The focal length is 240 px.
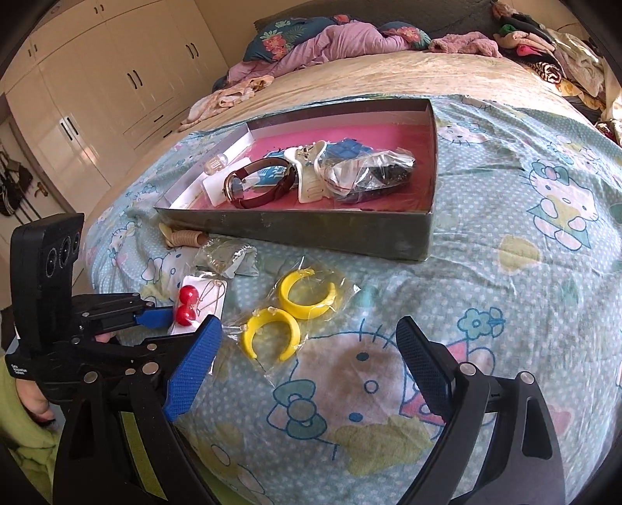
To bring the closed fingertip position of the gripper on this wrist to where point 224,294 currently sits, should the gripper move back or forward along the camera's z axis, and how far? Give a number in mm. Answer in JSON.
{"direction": "forward", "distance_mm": 47}

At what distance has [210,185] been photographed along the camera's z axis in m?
0.258

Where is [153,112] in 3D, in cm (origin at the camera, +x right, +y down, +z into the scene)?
(-150.2, -138.2, 163.4)

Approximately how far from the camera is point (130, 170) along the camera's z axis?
2.899 ft

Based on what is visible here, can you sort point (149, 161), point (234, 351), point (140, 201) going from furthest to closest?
point (149, 161), point (140, 201), point (234, 351)

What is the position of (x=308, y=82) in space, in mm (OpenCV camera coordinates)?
(0, -609, 684)

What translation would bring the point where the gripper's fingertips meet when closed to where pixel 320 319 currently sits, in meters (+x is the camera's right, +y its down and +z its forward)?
(0.006, 0.004, 0.017)

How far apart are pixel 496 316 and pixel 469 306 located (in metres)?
0.019

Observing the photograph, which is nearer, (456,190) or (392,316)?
(392,316)

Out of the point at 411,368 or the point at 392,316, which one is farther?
the point at 392,316

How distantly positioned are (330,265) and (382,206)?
62 mm

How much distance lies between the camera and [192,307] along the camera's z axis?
0.167 m

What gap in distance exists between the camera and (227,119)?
2.087 ft

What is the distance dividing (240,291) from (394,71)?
0.739 metres

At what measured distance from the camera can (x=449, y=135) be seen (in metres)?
0.221

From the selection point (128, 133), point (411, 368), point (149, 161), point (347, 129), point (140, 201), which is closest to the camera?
point (411, 368)

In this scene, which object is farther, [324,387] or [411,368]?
[324,387]

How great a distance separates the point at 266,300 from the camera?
0.547ft

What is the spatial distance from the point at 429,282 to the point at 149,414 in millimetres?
150

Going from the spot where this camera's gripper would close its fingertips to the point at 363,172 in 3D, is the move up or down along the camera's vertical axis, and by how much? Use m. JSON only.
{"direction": "up", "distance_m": 0.099}

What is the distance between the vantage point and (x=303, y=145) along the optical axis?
29.7cm

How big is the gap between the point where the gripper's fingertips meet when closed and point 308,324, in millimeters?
19

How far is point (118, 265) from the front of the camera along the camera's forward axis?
27.8 cm

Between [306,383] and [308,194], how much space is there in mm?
149

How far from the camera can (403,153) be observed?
6.77 inches

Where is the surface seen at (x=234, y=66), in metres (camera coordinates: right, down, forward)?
(-0.463, -1.183, 1.092)

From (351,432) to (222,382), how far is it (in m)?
0.090
